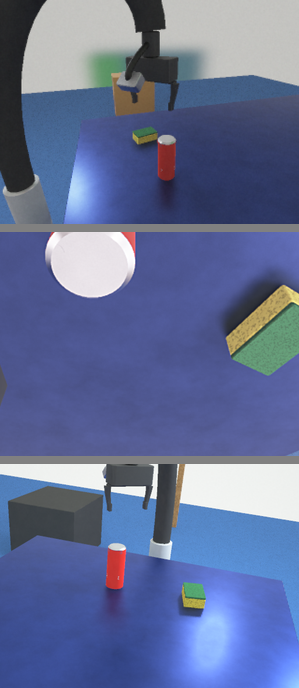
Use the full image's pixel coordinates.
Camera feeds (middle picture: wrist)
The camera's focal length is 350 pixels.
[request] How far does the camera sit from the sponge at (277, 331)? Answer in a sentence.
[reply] The camera is separated from the sponge at (277, 331) by 37.7 cm.
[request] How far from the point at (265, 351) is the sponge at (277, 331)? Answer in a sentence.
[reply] In the real scene, the sponge at (277, 331) and the point at (265, 351) are separated by 3.1 cm, point to point.
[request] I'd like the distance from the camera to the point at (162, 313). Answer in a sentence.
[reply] In this image, the depth of the point at (162, 313) is roughly 40.1 cm.
